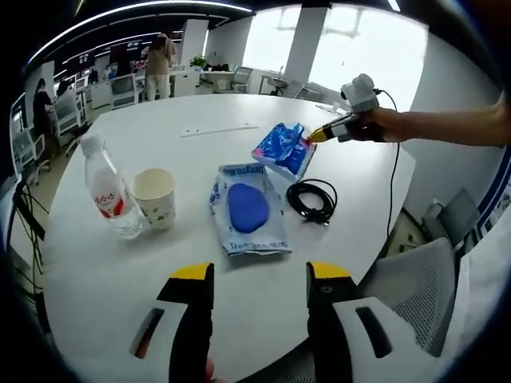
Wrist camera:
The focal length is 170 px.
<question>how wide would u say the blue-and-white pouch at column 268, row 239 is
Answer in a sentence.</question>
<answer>My estimate is 5.1 inches.</answer>
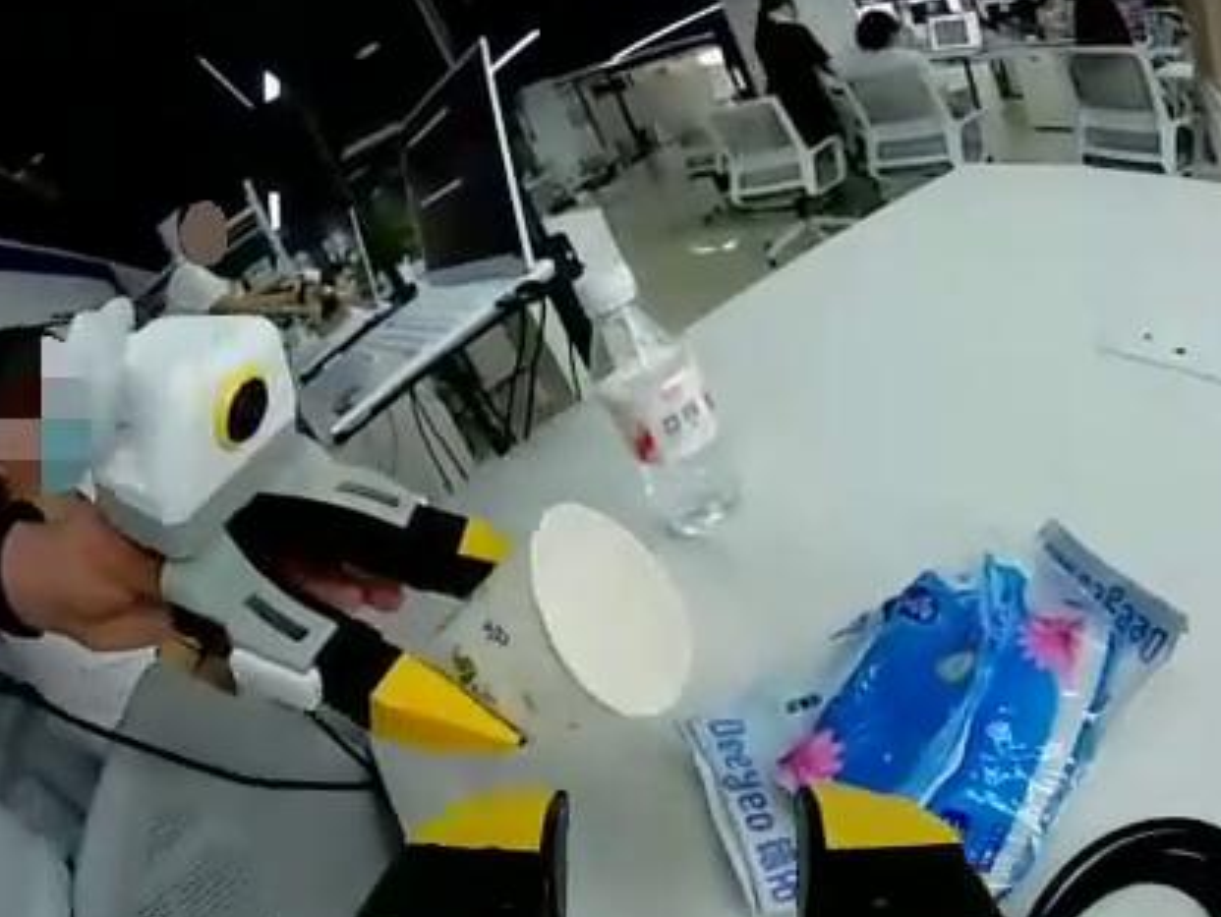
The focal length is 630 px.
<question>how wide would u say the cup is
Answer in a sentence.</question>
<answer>My estimate is 2.5 inches.</answer>
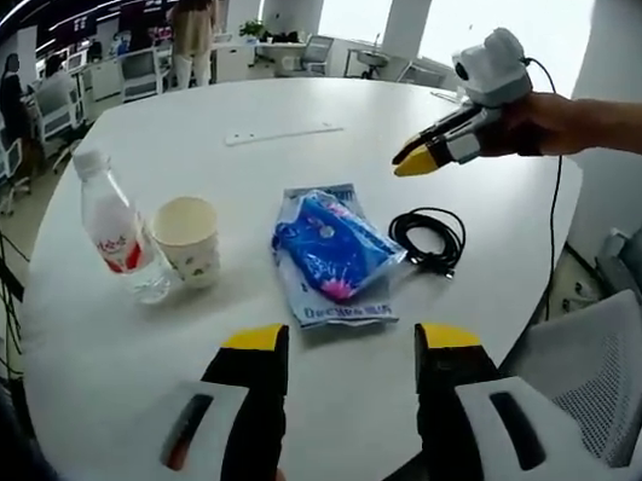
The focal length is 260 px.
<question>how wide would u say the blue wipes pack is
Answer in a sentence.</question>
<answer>My estimate is 5.8 inches.</answer>
